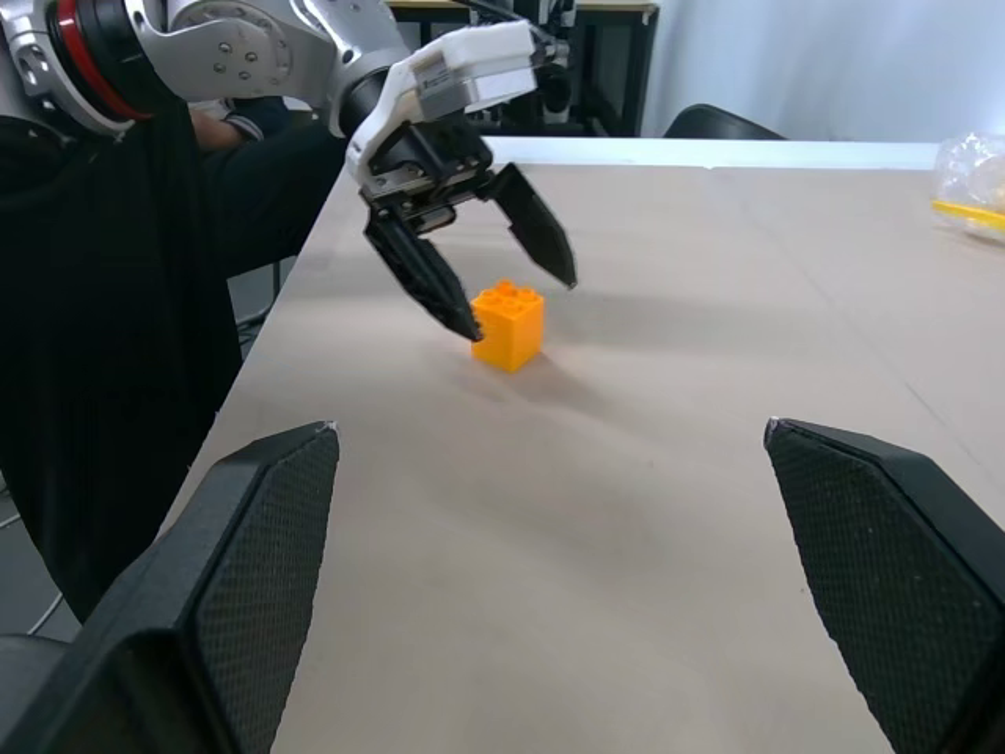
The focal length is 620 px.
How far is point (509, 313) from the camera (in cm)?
32.5
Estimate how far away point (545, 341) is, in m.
0.369
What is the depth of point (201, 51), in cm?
28.2
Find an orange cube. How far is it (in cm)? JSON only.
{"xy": [507, 310], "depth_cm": 32.4}
